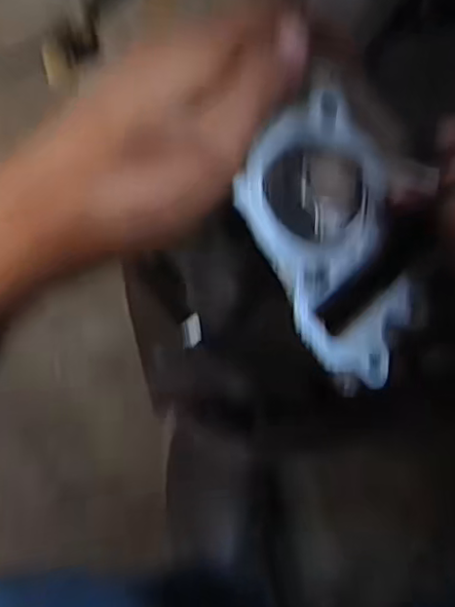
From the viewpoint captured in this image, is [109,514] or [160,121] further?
[109,514]

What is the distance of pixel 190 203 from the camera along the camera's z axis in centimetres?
20.8

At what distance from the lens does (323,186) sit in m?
0.253

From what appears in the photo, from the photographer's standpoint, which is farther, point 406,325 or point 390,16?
point 390,16

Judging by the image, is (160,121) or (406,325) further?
(406,325)

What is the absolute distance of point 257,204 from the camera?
0.767ft

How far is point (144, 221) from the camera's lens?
0.678 feet

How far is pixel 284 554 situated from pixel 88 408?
259mm

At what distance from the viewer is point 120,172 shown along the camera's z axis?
20.0 cm

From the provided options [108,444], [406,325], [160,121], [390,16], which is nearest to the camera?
[160,121]

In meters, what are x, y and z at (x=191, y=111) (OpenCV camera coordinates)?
(-0.011, -0.065, 0.204)

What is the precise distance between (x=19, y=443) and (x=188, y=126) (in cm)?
61.3

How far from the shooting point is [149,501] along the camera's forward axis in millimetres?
680

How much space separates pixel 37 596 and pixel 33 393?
43.7 centimetres

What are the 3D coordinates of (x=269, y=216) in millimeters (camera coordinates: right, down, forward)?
(17, -35, 235)

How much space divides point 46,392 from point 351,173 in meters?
0.555

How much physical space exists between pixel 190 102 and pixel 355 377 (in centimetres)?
12.1

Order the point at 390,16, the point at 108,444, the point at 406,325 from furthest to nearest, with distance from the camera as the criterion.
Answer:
the point at 108,444 → the point at 390,16 → the point at 406,325

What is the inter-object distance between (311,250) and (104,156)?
0.282ft

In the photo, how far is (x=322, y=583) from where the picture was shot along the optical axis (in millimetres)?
661

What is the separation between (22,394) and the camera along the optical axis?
738 mm

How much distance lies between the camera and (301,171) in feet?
0.820

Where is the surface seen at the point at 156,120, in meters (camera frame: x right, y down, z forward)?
(-0.022, -0.061, 0.202)
